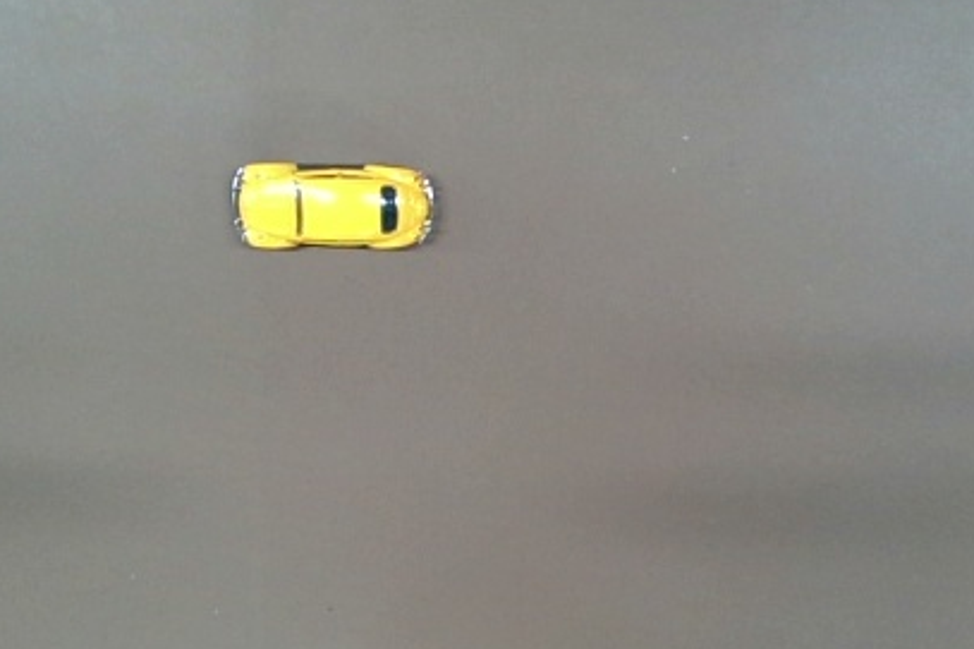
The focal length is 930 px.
The camera is separated from the car near (290, 204) by 50.5 cm.
The real-world width of the car near (290, 204) is close to 4.6 cm.
The longest side of the car near (290, 204) is approximately 10.8 cm.
